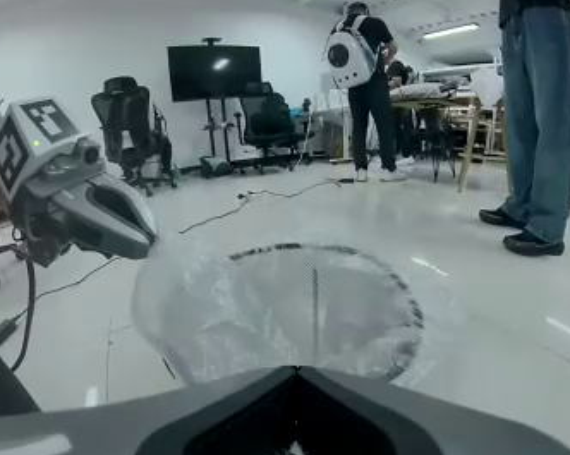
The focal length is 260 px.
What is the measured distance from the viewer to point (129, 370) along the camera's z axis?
46.4 centimetres

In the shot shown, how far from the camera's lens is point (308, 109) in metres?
3.83

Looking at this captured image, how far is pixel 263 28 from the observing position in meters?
3.54

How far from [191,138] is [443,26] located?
17.314 ft

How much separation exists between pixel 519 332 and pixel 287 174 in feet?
8.55

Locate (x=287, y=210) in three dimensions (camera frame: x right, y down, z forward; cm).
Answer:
(1.4, -10.1, 150.9)

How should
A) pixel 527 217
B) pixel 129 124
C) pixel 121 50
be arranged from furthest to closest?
pixel 121 50 > pixel 129 124 > pixel 527 217

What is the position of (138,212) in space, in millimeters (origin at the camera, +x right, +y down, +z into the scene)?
(-151, -17, 249)

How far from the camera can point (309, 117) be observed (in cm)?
378.1

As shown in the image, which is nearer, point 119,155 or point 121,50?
point 119,155

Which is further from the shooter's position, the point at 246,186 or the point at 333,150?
the point at 333,150

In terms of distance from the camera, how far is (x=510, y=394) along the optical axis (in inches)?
12.26

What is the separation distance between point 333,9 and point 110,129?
4344mm

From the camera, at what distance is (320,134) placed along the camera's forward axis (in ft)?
14.40

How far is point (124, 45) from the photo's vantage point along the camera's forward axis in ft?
9.10

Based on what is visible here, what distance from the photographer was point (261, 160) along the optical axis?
11.854 ft

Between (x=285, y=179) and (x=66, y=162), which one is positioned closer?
(x=66, y=162)

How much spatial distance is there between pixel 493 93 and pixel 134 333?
2.20 metres

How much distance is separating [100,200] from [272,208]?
1.32m

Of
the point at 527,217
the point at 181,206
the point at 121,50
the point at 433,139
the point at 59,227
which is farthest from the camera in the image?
the point at 433,139

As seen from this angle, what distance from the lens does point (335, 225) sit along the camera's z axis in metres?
1.19

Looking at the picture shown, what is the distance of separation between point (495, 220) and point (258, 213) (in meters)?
1.26

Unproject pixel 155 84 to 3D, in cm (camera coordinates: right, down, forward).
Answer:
(-174.0, -192.1, 309.8)
